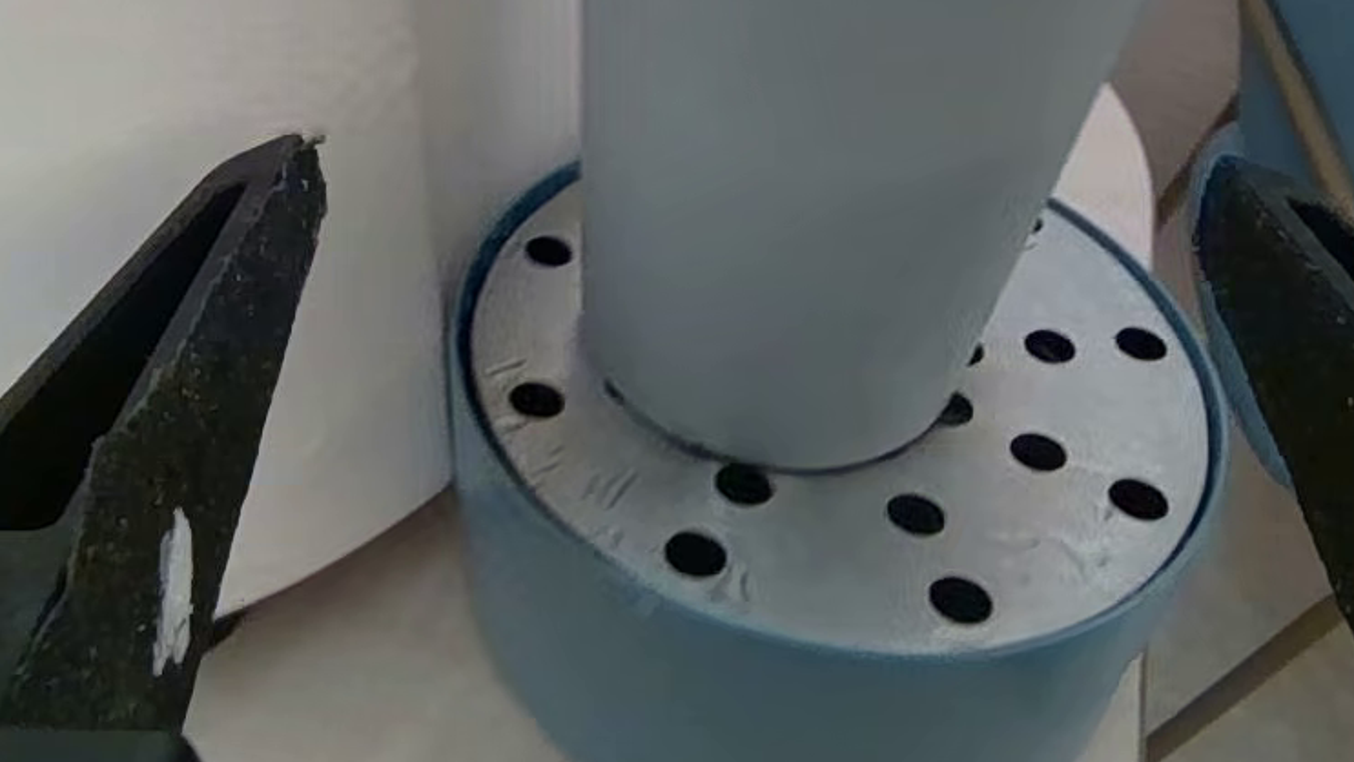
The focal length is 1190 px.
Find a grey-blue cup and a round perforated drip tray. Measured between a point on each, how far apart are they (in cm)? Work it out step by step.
Grey-blue cup: at (870, 10), depth ≈ 12.2 cm
Round perforated drip tray: at (835, 682), depth ≈ 15.1 cm
Offset in the image plane ≈ 8.0 cm
Depth offset = 15.1 − 12.2 = 2.9 cm
Total distance = √(offset in the image plane² + depth offset²) = √(8.0² + 2.9²) = 8.5 cm
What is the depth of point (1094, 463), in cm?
17.5
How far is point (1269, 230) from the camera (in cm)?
10.9
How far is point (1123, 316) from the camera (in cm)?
20.1
